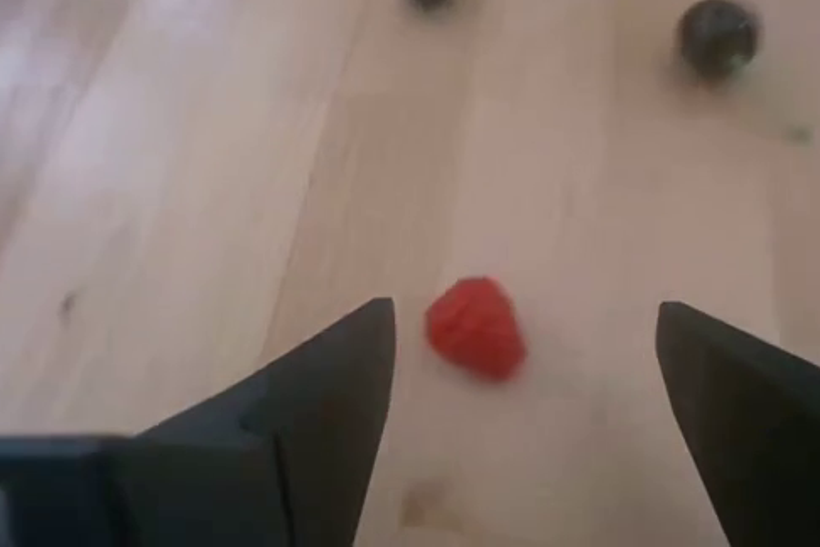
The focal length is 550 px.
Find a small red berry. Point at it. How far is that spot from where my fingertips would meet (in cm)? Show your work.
Where the fingertips would meet: pixel (534, 331), depth ≈ 10.9 cm
Small red berry: pixel (478, 326), depth ≈ 13.8 cm
Forward = object depth - fingertip depth = 13.8 - 10.9 = 2.9 cm
Right of the fingertips ≈ -1.1 cm
Down from the fingertips ≈ 0.4 cm
Total distance = √(forward² + right² + down²) = √(2.9² + (-1.1)² + 0.4²) = 3.1 cm
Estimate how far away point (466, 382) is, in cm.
14.4
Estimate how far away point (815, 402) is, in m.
0.066
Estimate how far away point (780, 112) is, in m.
0.180
